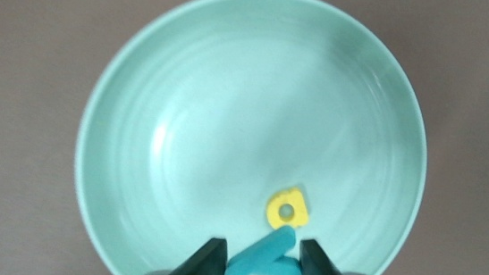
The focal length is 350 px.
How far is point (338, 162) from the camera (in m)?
0.23
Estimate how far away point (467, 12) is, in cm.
23.5
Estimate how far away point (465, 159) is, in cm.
24.8
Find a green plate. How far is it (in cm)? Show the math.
Position in the image: (133, 119)
Edge pixels: (77, 140), (423, 130)
Size in the image = sqrt((423 - 77)^2 + (140 - 130)^2) = 346 px
Physical size: about 19.4 cm
Depth = focal length * physical size / size in the image = 350 * 19.4 / 346 = 19.6 cm
